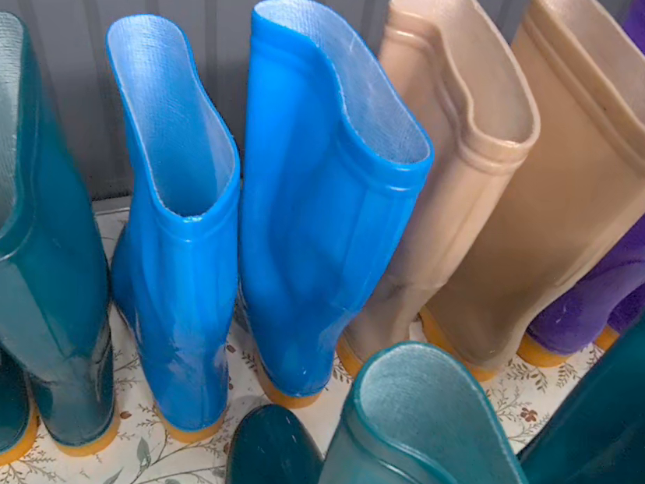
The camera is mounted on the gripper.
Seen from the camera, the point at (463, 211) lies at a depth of 31.6 centimetres.
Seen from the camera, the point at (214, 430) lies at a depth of 42.1 centimetres.
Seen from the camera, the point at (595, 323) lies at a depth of 48.4 centimetres.
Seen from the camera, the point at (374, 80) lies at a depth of 30.1 centimetres.
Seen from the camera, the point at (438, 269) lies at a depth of 35.7 centimetres.
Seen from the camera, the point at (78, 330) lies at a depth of 28.7 centimetres.
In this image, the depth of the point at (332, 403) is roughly 46.6 centimetres.
